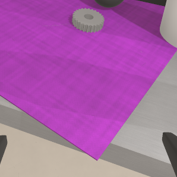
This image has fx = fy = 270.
From the viewpoint of this photo, the gear @ x=88, y=20 is 276 mm away.
Looking at the surface at x=2, y=37 and the surface at x=74, y=135, the one further back is the surface at x=2, y=37.
The depth of the surface at x=133, y=139 is 195 mm.
From the viewpoint of this photo, the surface at x=140, y=113 is 214 mm away.
